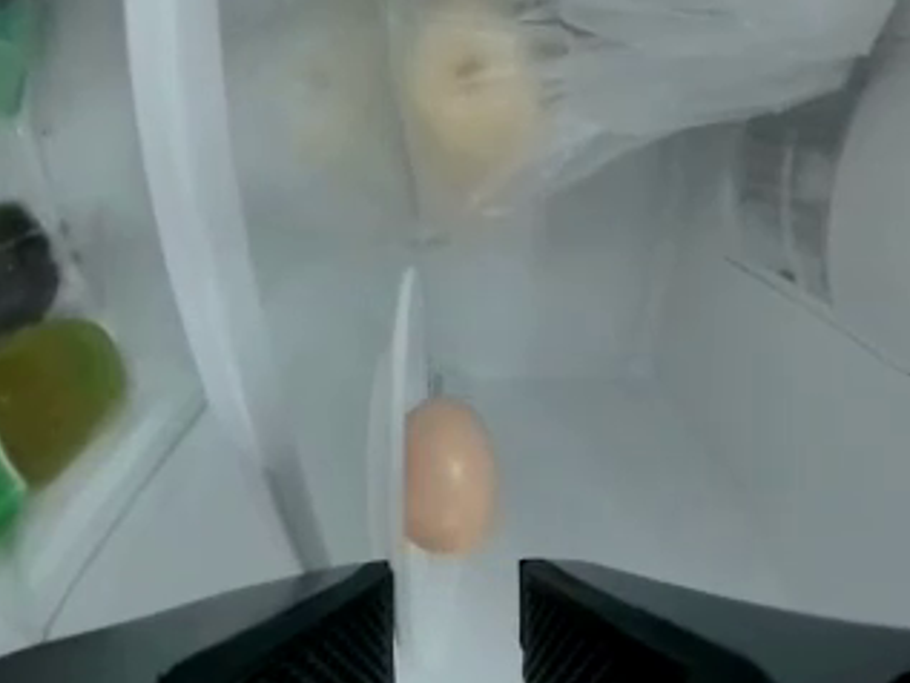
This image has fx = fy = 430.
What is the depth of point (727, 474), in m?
0.25
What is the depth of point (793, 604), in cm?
17.6
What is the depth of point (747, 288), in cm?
23.2
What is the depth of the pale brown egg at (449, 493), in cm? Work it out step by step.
Actual size ≈ 5.1 cm
Edges: (449, 400), (449, 555)
Size in the image = 555 - 400 = 155 px
Distance = focal length × actual size / size in the image = 430 × 5.1 / 155 = 14.1 cm
